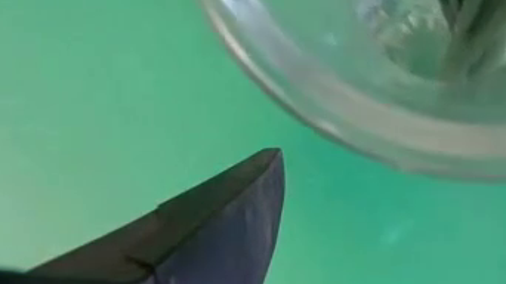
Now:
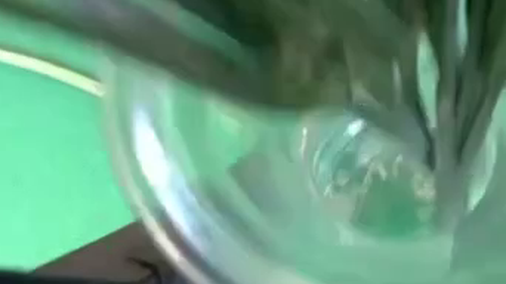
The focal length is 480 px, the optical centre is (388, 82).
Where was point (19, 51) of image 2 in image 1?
out of view
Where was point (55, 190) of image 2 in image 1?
out of view
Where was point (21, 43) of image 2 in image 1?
out of view
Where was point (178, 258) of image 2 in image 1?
on the gripper
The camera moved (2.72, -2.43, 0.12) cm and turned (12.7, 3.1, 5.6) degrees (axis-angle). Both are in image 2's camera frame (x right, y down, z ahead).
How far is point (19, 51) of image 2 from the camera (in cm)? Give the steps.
Same point in image 1: out of view, so can't triangulate
Depth ≈ 18.9 cm
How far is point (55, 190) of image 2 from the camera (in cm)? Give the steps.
Same point in image 1: out of view, so can't triangulate
Depth ≈ 17.9 cm
